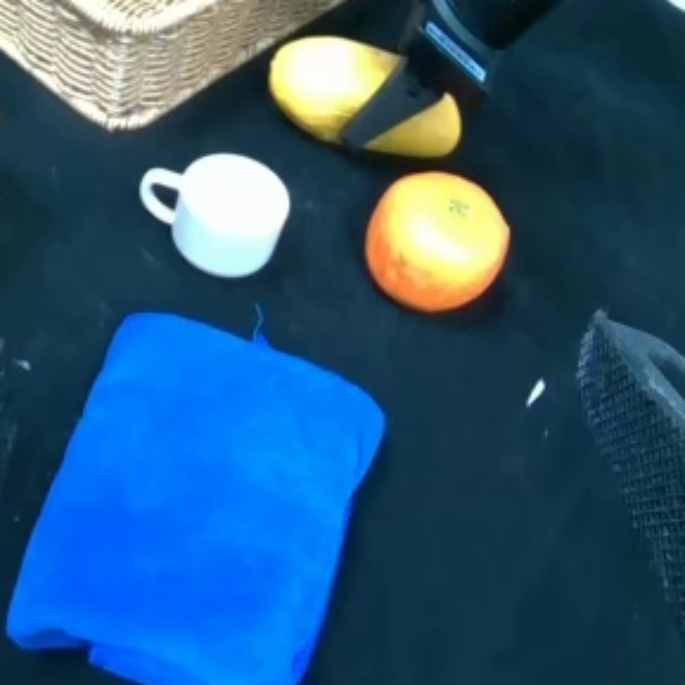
Does the cloth fit in 0.3 m of space side to side?
A. No B. Yes
B
